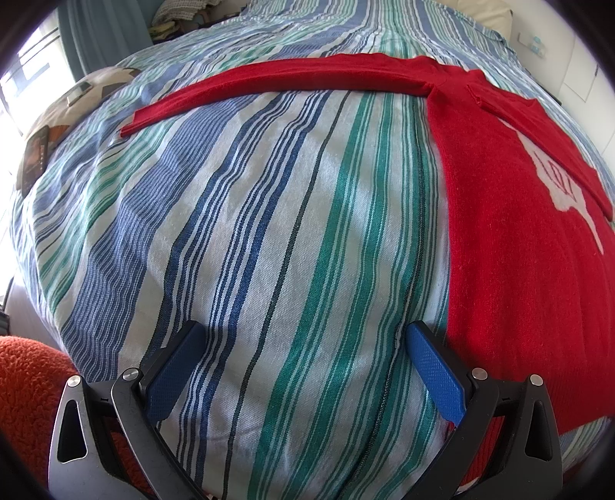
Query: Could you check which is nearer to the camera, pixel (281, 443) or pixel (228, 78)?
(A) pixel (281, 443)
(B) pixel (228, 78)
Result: (A)
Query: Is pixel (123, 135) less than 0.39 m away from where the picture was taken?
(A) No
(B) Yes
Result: (B)
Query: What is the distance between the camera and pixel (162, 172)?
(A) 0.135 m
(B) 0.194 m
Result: (A)
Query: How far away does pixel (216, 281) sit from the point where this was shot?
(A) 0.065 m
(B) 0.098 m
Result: (B)
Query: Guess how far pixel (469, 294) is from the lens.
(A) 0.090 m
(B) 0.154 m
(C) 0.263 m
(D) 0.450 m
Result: (A)
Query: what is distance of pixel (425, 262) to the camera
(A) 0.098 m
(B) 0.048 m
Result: (A)
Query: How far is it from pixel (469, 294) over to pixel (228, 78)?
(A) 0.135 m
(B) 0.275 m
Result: (B)
